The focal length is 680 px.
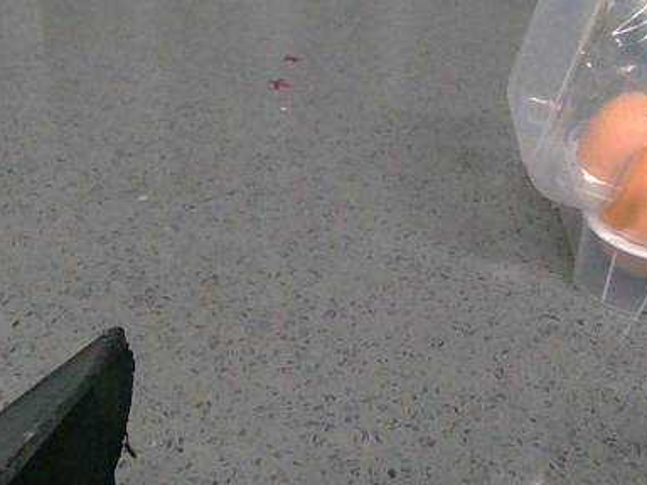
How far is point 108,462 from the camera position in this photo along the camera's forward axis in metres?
0.094

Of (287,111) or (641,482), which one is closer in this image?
(641,482)

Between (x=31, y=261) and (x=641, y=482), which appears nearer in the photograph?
(x=641, y=482)

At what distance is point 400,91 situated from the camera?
1.419 ft

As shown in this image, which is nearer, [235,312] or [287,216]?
[235,312]

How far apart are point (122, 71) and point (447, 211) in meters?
0.249

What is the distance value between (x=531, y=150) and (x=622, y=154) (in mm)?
34

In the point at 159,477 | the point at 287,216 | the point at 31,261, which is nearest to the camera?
the point at 159,477

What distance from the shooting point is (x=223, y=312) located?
0.833 ft

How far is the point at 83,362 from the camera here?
9.1cm

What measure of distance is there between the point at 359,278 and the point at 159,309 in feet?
0.259

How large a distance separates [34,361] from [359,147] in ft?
0.659

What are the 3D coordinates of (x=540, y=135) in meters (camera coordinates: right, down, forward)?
(0.085, -0.042, 0.259)

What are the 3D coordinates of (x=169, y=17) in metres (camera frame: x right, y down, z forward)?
(-0.125, -0.183, 0.541)

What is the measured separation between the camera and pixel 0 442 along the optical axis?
0.076m

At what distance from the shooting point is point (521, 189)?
33.4cm

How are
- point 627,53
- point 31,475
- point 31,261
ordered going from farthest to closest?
point 31,261 → point 627,53 → point 31,475

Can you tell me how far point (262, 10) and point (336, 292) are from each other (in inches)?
14.78

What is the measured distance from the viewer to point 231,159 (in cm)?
35.0

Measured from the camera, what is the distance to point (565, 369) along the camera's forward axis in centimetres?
23.5

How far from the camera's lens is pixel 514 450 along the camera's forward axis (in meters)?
0.207

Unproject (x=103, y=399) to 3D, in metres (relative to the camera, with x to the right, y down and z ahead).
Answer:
(-0.029, 0.021, 0.091)

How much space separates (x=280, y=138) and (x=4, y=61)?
216 mm
